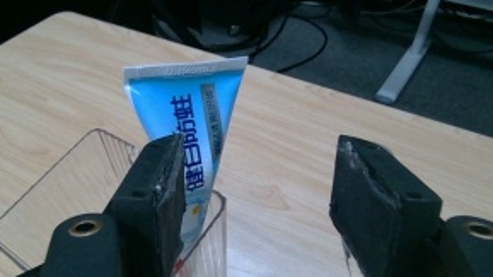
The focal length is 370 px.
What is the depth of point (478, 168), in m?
0.345
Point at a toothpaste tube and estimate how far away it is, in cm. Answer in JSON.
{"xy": [195, 129], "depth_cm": 16.6}
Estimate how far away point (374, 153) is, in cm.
9.2
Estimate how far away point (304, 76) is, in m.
1.477
